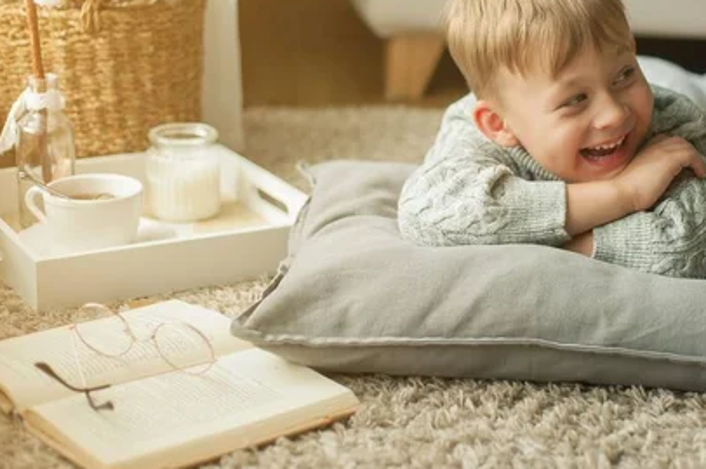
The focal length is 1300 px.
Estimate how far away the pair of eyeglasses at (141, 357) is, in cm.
123.0
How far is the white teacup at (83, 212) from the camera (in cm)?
143.9
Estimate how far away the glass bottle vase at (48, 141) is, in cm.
150.7
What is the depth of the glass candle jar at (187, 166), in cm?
161.0
